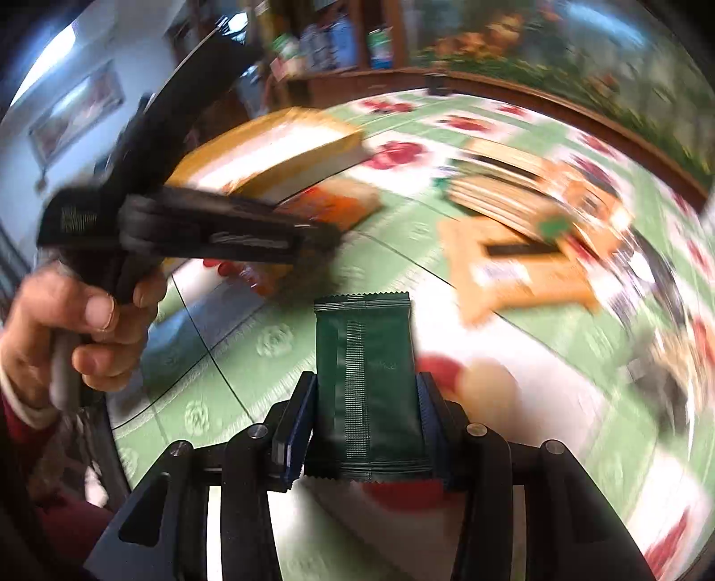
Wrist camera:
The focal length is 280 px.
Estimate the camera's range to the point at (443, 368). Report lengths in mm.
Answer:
About 133 millimetres from the camera.
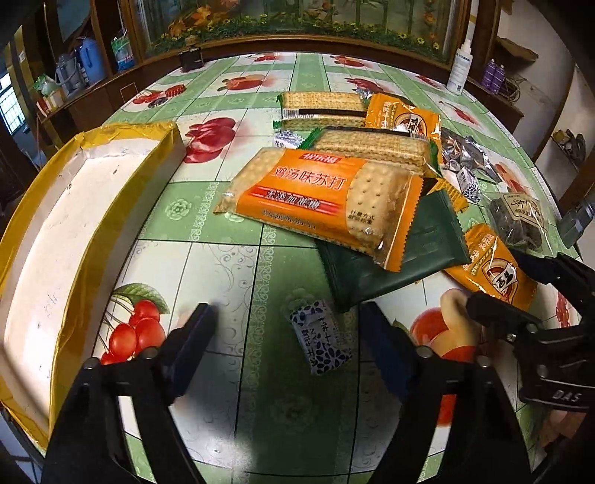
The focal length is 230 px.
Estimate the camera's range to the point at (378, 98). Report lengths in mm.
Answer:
About 186 millimetres from the camera.
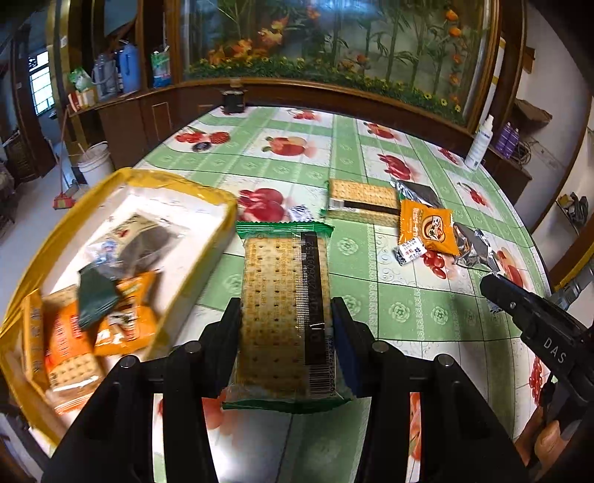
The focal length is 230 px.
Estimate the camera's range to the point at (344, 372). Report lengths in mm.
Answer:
About 78 millimetres from the camera.
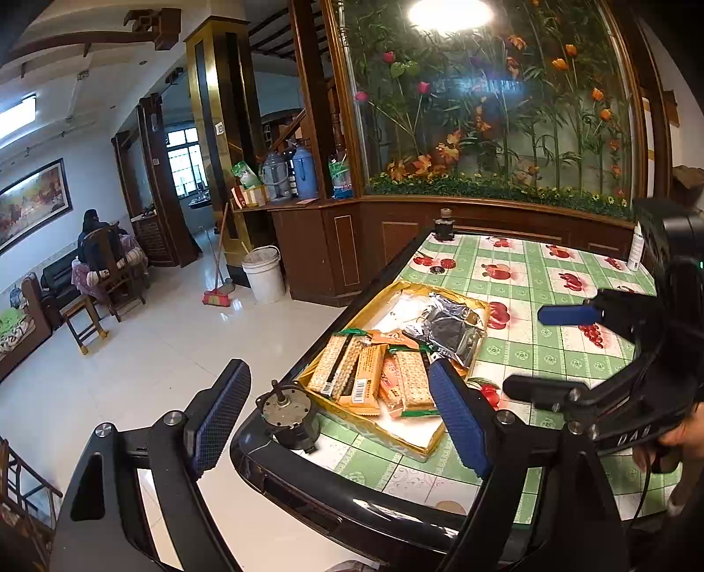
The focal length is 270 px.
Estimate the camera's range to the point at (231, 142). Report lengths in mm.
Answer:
About 1798 millimetres from the camera.
